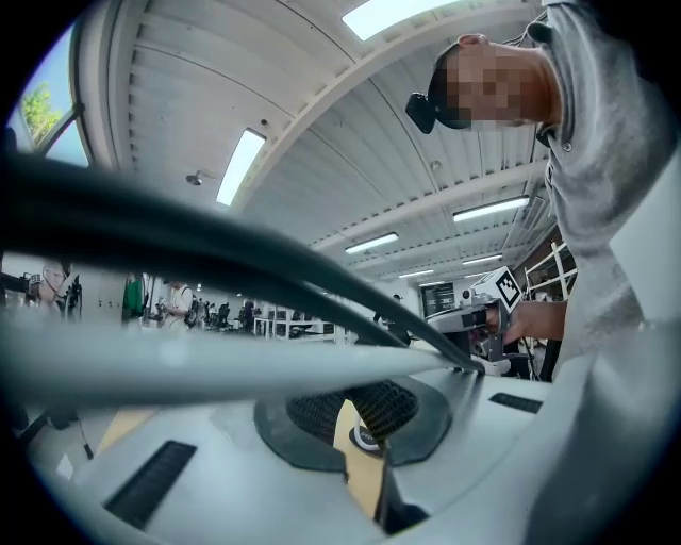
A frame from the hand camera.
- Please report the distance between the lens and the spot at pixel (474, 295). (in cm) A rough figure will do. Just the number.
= 26
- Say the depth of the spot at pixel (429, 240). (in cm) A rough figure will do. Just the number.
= 368
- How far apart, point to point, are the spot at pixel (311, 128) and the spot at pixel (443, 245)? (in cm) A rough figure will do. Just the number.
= 387
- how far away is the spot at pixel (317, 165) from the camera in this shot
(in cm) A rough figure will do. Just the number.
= 170
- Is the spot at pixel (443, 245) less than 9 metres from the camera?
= Yes.
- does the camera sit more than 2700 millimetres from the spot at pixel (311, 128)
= No.
